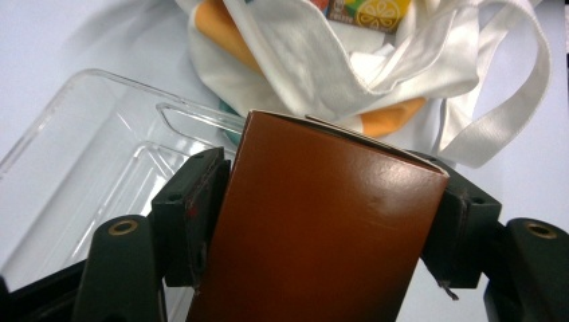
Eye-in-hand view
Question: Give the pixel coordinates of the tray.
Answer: x=87, y=154

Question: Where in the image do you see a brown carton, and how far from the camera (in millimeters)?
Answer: x=314, y=228, 75 millimetres

